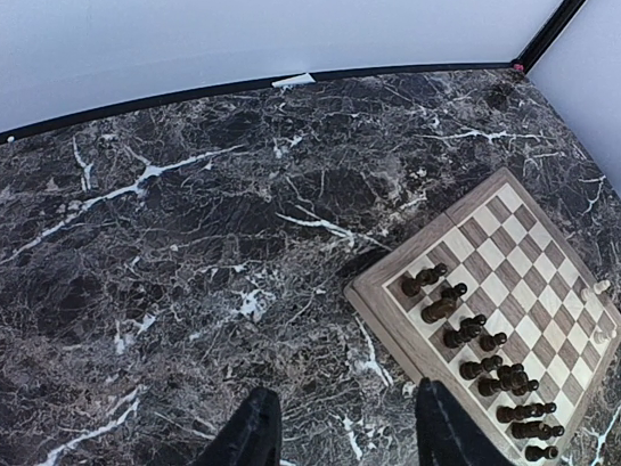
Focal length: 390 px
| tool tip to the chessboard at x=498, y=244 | 14.5 inches |
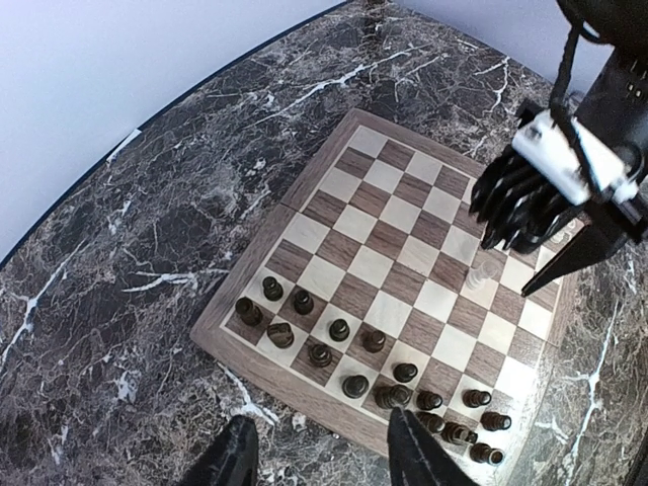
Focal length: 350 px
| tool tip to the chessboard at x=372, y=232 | 8.7 inches |
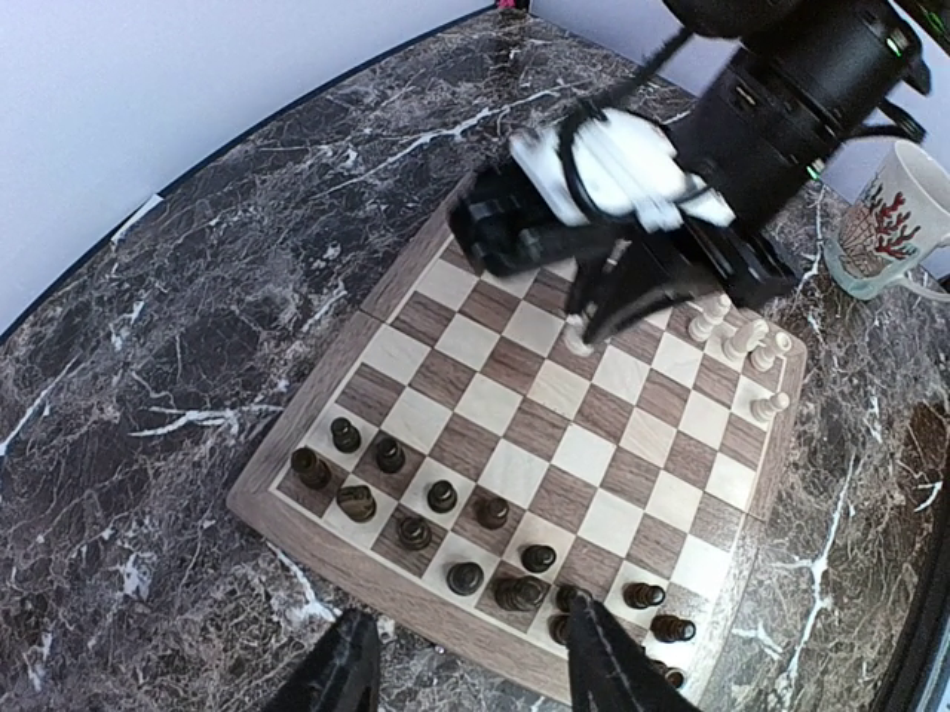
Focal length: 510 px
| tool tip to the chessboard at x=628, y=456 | 8.2 inches |
